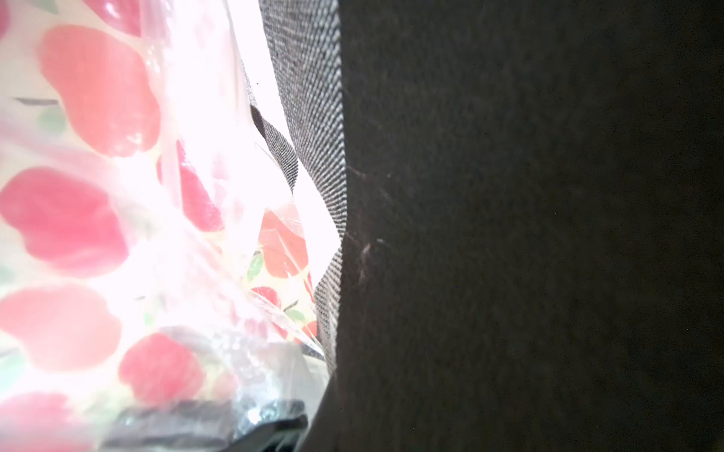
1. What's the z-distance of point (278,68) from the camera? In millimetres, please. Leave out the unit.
95
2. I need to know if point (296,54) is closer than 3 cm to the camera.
no
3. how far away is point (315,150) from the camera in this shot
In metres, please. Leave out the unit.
0.089
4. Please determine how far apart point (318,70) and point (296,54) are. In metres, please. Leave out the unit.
0.015
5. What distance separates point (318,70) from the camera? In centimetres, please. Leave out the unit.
6.9
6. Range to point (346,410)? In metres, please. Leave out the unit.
0.066
